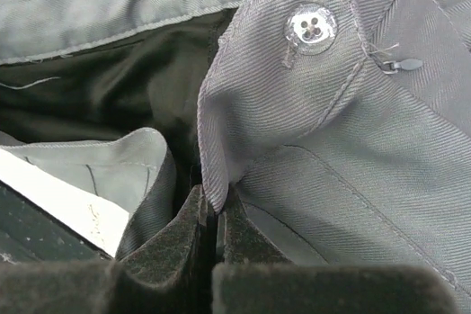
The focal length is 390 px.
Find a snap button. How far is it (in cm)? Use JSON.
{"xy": [311, 24], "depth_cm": 11.4}
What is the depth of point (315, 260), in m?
0.16
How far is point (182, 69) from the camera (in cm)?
21.9
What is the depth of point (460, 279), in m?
0.14
